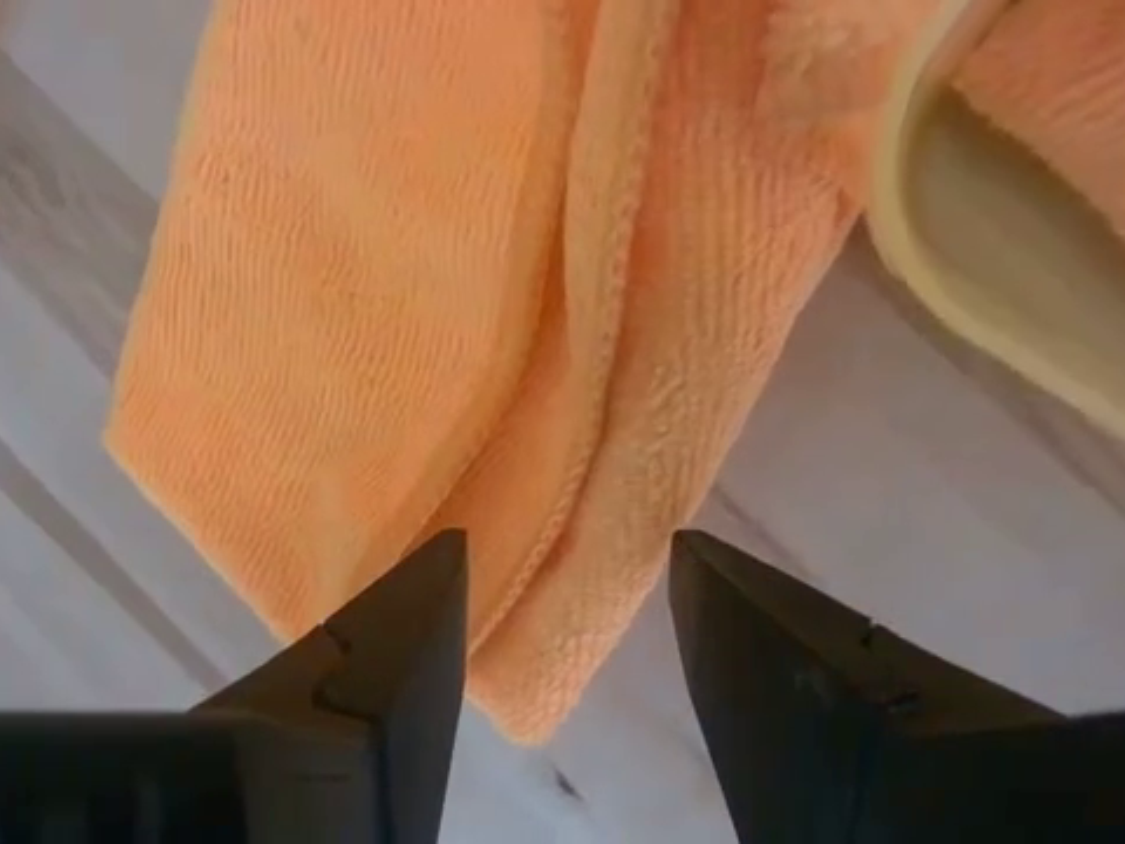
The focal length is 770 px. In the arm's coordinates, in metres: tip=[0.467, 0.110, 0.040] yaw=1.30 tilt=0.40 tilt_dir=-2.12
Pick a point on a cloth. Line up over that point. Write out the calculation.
Cloth: pixel (554, 528)
Where the gripper would land: (593, 527)
Offset right in the picture ≈ -0.006 m
Offset up in the picture ≈ -0.001 m
Picture right, in the arm's axes = (cos(yaw), sin(yaw)) = (cos(1.30), sin(1.30)) = (0.267, 0.964)
Picture up, in the arm's axes = (-sin(yaw), cos(yaw)) = (-0.964, 0.267)
Move = offset right × picture right + offset up × picture up = -0.006 × (0.267, 0.964) + (-0.001) × (-0.964, 0.267) = (-0.001, -0.006) m
New position = tip + move = (0.467, 0.110) + (-0.001, -0.006) = (0.466, 0.104) m
Distance to move = √((-0.001)² + (-0.006)²) = 0.006 m
Lined up to begin with (within 0.02 m)? 0.006 < 0.02, so yes
